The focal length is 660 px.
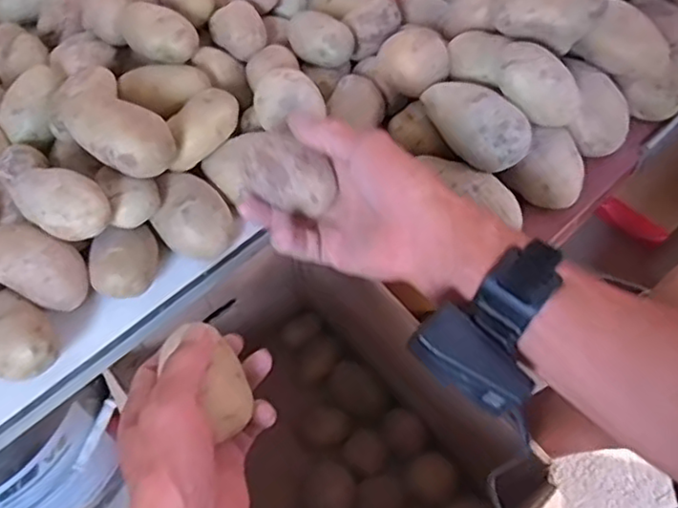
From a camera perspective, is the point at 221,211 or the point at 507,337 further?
the point at 221,211

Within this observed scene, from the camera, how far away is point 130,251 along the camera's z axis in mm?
515

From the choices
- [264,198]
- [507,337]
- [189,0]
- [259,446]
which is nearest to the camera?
[507,337]

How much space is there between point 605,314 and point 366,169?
6.65 inches

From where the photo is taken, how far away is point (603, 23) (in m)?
0.550

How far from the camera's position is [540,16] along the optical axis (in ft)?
1.778

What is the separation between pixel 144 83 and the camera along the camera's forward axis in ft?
1.873

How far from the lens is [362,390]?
842 millimetres

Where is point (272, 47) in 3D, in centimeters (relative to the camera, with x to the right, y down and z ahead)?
(-6.2, -19.2, 61.4)

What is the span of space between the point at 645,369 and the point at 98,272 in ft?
1.263

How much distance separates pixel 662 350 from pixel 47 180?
421 millimetres

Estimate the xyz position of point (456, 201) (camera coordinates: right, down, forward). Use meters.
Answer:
(0.072, -0.032, 0.405)

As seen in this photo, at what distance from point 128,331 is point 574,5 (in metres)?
0.445

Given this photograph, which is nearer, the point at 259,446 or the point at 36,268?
the point at 36,268

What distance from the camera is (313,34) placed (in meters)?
0.592

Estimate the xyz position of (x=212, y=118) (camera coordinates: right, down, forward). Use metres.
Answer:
(-0.105, -0.112, 0.546)

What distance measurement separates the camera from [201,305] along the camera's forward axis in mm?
768

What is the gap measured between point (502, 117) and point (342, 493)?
51.2 cm

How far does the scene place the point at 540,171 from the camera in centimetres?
54.7

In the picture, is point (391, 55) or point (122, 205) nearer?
point (122, 205)

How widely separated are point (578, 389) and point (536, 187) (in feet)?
0.747

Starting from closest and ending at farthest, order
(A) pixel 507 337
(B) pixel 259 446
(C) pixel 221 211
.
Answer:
1. (A) pixel 507 337
2. (C) pixel 221 211
3. (B) pixel 259 446

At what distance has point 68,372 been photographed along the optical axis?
20.24 inches
